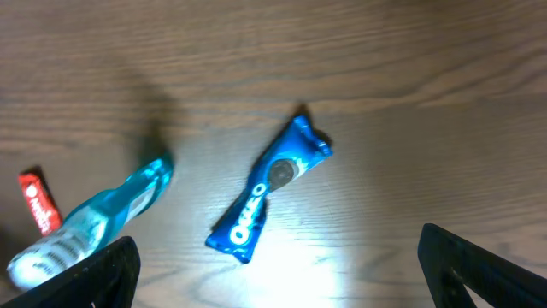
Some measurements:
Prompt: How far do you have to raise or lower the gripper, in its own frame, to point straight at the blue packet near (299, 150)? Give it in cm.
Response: down 5.1 cm

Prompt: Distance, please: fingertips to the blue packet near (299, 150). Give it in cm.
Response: about 21.1 cm

